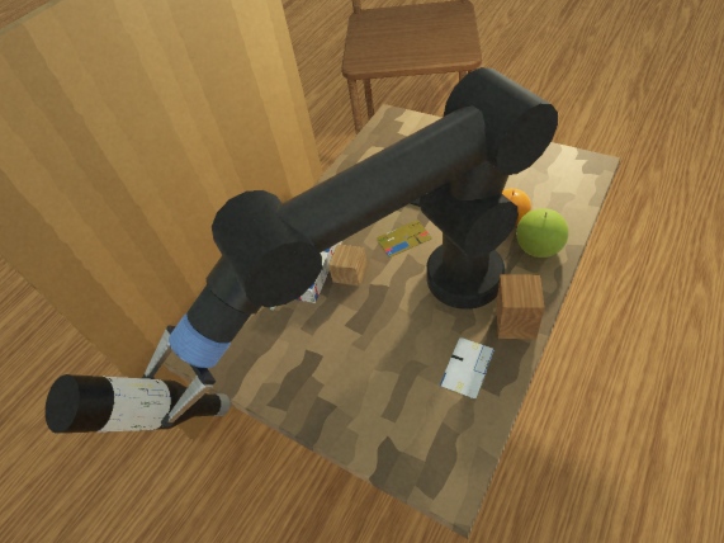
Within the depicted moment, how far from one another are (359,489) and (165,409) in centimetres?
79.2

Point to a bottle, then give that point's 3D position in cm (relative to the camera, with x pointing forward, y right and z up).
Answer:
(121, 404), at (57.7, -26.5, -14.6)

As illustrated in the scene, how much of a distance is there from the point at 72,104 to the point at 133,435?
0.973m

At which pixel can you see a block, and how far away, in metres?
[519, 306], 0.719 metres

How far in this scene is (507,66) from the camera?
2.330m

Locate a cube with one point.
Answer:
[348, 264]

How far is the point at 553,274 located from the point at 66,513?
1.326m

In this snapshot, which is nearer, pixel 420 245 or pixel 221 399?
pixel 221 399

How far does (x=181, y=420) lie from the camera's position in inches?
25.85

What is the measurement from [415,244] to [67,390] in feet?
1.886

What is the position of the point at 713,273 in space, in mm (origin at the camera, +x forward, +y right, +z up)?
(1535, 1042, -6)

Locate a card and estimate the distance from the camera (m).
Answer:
(467,368), 0.762 m

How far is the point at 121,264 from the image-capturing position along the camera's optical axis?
100.8cm

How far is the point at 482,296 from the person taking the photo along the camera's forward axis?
2.624ft

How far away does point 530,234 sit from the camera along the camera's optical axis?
825mm

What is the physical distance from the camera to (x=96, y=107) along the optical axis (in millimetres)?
856

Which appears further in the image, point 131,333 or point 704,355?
point 704,355

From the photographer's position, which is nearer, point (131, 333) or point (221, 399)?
point (221, 399)

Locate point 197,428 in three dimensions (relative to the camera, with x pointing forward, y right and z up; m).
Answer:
(1.413, -0.444, -0.422)

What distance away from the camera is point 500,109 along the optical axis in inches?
23.37

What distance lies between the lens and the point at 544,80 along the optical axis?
223.0cm
